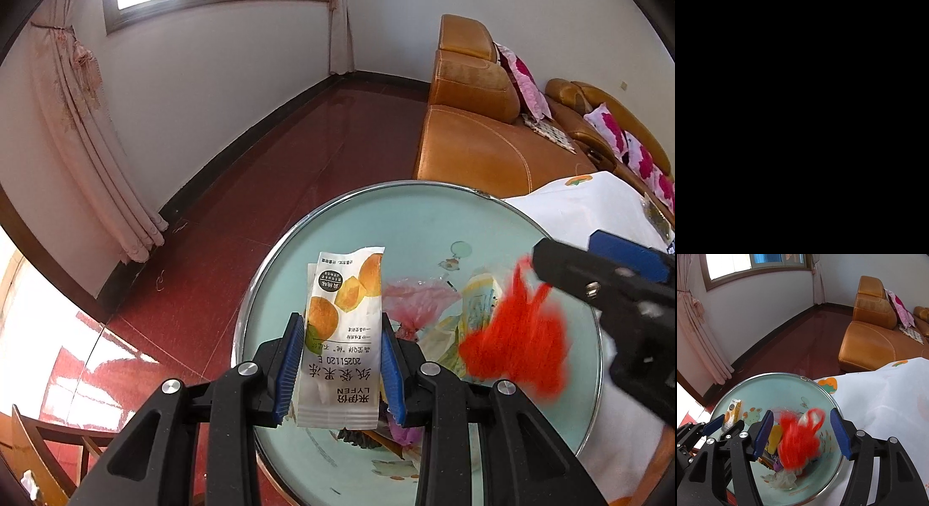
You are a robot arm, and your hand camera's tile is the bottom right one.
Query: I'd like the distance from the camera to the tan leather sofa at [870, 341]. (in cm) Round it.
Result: 66
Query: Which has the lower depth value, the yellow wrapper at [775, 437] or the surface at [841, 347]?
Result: yellow wrapper at [775, 437]
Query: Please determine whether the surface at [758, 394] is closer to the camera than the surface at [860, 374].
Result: yes
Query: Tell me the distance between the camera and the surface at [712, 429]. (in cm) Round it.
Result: 13
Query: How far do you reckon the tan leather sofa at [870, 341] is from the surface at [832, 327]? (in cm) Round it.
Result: 108
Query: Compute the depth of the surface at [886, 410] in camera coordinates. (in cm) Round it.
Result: 14
